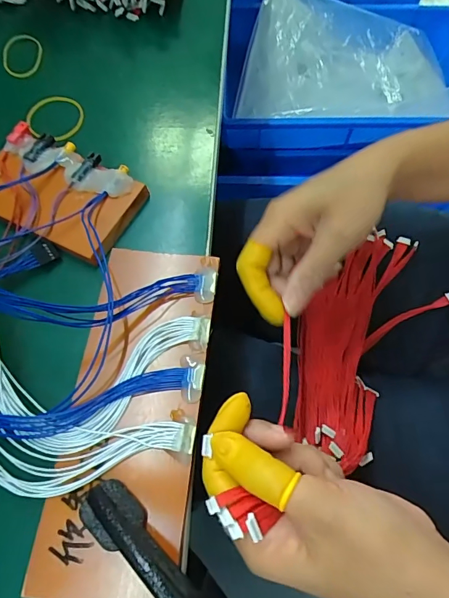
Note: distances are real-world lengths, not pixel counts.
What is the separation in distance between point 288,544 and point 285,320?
14.2cm

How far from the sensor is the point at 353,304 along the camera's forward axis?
0.405 m

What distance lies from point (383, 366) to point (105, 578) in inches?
12.87

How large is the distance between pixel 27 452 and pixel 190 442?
8.9 cm

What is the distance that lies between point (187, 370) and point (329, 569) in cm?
12.1

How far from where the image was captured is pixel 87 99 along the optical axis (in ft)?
1.307

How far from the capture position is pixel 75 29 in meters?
0.414

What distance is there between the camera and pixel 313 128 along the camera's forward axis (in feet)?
2.219

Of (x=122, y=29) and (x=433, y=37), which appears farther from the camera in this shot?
(x=433, y=37)

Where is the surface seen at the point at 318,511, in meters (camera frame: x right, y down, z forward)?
(0.043, 0.098, 0.196)

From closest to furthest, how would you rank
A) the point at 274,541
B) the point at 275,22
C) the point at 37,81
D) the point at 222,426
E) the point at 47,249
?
the point at 274,541 → the point at 222,426 → the point at 47,249 → the point at 37,81 → the point at 275,22

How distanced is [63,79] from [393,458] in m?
0.435

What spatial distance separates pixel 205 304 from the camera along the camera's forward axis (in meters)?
0.269

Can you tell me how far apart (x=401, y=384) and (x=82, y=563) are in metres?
0.322

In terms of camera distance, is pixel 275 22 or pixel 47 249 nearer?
pixel 47 249

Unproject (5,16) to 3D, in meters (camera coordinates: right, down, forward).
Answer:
(-0.220, -0.284, 0.427)

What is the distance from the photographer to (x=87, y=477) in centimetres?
22.6

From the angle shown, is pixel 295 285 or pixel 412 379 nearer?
pixel 295 285

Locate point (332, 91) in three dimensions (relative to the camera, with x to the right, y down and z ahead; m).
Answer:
(0.185, -0.355, 0.726)

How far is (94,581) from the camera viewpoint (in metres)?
0.208

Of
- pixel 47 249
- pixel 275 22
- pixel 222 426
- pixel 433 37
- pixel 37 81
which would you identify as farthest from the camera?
pixel 433 37

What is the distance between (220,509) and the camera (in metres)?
0.212

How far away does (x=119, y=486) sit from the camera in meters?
0.222
